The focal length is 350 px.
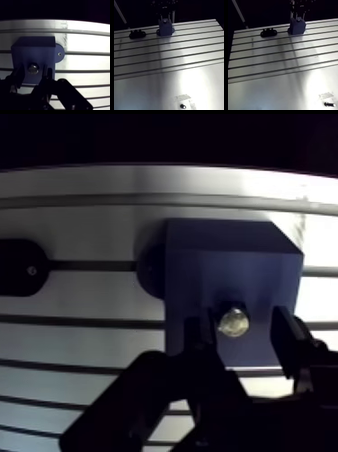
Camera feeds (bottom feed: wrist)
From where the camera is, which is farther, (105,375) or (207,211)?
(105,375)

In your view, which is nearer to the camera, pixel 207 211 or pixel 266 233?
pixel 266 233

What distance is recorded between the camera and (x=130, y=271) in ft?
0.848

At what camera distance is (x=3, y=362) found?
30.2 cm

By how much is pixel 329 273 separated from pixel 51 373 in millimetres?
259

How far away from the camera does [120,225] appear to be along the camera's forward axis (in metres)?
0.242

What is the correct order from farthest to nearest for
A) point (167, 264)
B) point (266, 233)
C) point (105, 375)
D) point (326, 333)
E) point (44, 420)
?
point (44, 420)
point (105, 375)
point (326, 333)
point (266, 233)
point (167, 264)

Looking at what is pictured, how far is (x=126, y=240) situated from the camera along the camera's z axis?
9.70 inches

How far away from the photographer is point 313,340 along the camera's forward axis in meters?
0.135

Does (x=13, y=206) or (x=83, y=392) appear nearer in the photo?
(x=13, y=206)

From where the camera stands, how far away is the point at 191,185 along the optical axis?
229mm

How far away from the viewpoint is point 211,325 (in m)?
0.155

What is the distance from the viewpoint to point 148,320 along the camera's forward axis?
0.918 ft

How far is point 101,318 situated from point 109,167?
12.2 centimetres

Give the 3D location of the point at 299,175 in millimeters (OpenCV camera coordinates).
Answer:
(91, -76, 222)

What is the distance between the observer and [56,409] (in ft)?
1.053

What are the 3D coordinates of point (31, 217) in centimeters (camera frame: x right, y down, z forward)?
(-10.2, -4.9, 24.0)

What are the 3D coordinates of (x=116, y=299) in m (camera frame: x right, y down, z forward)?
(-0.041, 0.013, 0.267)

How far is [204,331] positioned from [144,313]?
126 millimetres

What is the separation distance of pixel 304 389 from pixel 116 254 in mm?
172

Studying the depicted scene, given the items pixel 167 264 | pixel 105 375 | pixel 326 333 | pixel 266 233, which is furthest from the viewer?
pixel 105 375

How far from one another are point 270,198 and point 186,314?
4.34 inches

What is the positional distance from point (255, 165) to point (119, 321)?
0.160m
